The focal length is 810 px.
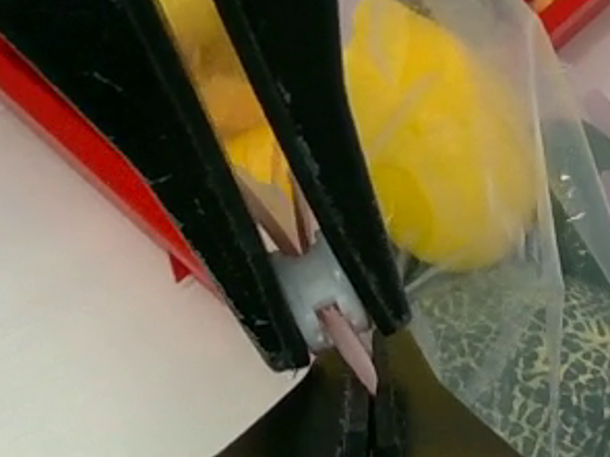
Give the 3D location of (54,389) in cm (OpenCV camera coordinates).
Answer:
(-11.9, 7.7, 40.1)

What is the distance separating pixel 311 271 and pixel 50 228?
0.37m

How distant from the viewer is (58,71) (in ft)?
0.26

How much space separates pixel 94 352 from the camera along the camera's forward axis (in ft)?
1.35

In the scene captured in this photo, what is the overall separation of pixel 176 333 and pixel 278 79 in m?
0.34

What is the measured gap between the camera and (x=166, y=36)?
8.2 cm

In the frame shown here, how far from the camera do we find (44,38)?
78mm

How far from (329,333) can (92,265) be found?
34.5cm

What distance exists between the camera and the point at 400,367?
0.11 metres

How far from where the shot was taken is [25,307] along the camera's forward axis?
0.42m

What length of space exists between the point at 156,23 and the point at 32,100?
0.34 meters

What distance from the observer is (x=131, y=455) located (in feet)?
1.25

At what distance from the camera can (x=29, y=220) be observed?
454mm

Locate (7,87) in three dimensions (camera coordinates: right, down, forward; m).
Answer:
(-0.144, -0.069, 0.408)

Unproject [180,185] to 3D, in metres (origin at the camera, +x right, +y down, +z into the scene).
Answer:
(-0.013, -0.005, 0.091)

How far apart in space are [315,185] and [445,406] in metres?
0.03

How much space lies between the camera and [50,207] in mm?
458
